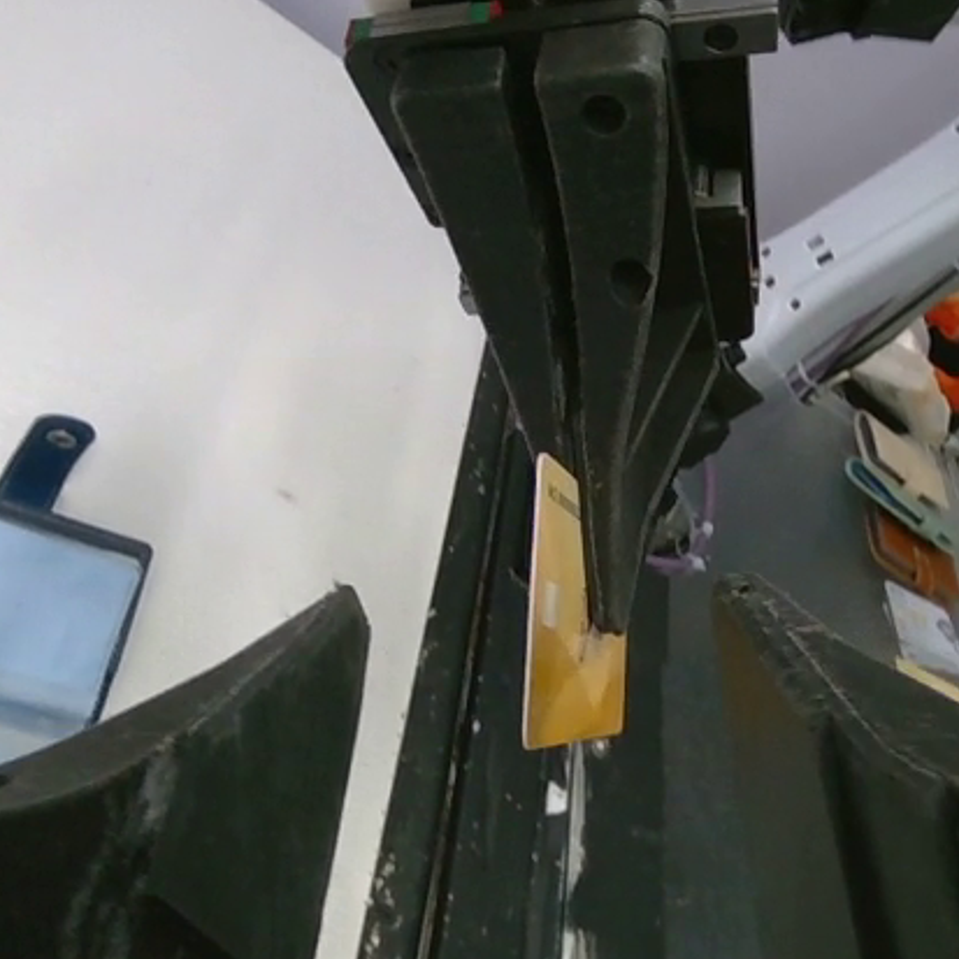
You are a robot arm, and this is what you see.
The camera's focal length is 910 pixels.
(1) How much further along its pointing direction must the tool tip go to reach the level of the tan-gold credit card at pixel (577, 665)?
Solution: 12 mm
